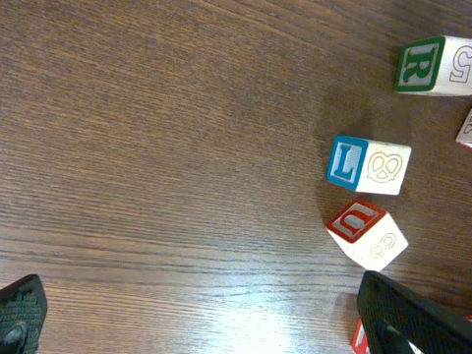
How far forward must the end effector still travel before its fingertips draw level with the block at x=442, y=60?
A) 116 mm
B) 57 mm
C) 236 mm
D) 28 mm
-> A) 116 mm
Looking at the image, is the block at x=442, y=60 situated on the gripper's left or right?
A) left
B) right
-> B) right
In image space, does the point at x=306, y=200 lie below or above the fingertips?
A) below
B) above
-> B) above
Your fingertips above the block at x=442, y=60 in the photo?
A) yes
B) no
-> B) no
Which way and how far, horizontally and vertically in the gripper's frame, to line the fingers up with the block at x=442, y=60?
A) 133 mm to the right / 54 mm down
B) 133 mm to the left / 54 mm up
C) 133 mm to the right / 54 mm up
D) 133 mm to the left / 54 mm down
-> C) 133 mm to the right / 54 mm up
